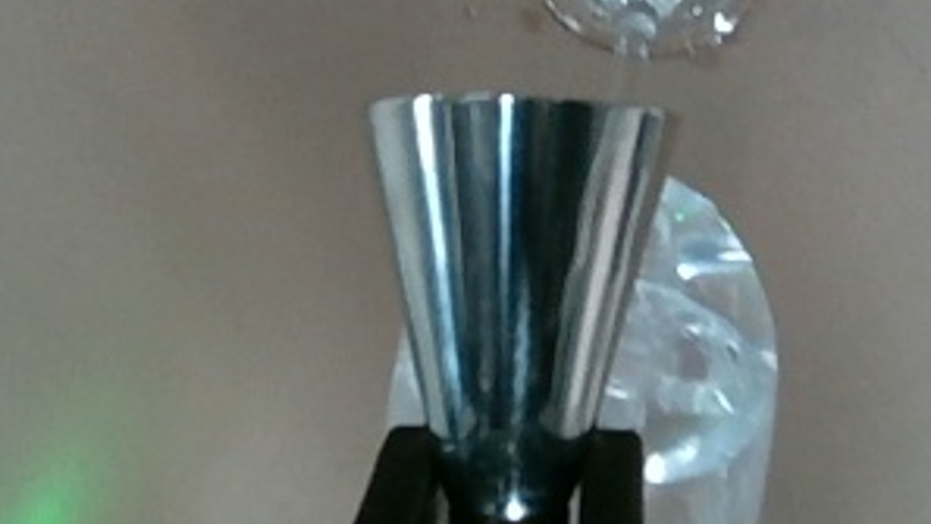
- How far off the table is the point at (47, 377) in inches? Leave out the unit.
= 0.0
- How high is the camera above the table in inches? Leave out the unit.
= 11.3
